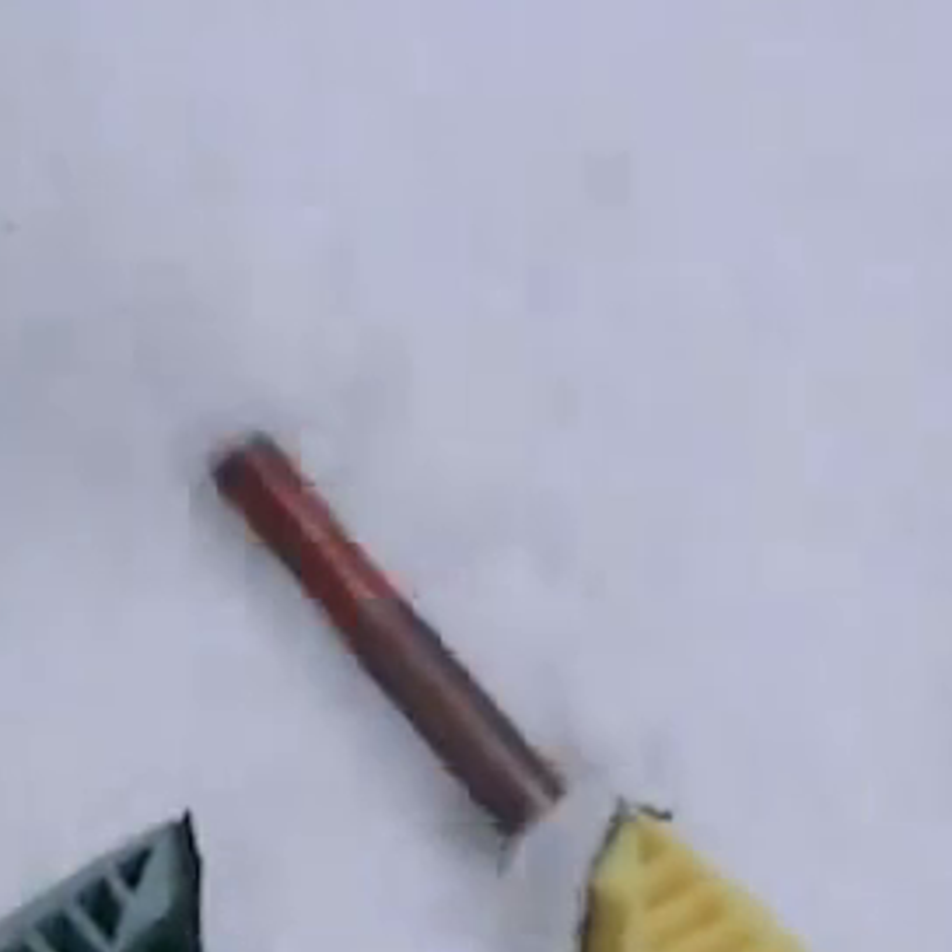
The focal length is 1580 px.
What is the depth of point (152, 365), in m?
0.199
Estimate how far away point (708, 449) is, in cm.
19.3
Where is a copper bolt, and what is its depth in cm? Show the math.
Location: (477, 740)
Opposite edges: (226, 448), (538, 813)
Span in the image = sqrt((538 - 226)^2 + (813 - 448)^2) = 480 px
Physical span: about 6.0 cm
Depth = focal length * physical span / span in the image = 1580 * 6.0 / 480 = 19.8 cm
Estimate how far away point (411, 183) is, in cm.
19.5
